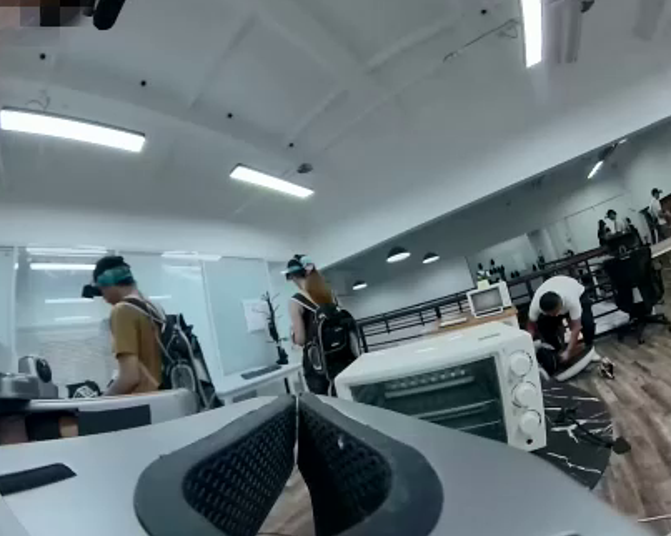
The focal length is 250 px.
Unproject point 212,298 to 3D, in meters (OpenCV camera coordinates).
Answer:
(-1.608, 0.406, 3.026)

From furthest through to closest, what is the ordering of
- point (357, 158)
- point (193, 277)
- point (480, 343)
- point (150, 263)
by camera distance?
point (357, 158), point (193, 277), point (150, 263), point (480, 343)

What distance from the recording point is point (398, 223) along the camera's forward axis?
3.790 meters

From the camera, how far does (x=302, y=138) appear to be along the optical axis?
3.465m

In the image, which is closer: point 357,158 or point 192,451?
point 192,451

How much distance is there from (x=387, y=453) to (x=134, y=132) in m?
2.606

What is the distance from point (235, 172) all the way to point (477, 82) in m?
3.275

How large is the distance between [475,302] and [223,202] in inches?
145.35

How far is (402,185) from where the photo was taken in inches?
144.49

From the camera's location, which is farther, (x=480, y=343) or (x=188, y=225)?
(x=188, y=225)

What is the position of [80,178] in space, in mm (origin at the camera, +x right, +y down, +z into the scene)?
(-3072, -1154, 2069)

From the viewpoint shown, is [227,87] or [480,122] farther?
[480,122]

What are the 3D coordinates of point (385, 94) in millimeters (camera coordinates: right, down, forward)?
(685, -2187, 2854)

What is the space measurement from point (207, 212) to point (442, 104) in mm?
3720

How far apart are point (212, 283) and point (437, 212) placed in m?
3.282

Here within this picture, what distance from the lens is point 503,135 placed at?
9.483ft

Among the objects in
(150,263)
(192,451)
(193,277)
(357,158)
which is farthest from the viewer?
(357,158)

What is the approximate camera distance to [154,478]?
41 millimetres

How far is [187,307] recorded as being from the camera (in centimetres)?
273.8

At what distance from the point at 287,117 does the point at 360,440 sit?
3.563 m

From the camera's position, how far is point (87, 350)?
5.883ft

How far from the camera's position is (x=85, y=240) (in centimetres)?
208.7

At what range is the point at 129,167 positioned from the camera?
241.7 centimetres
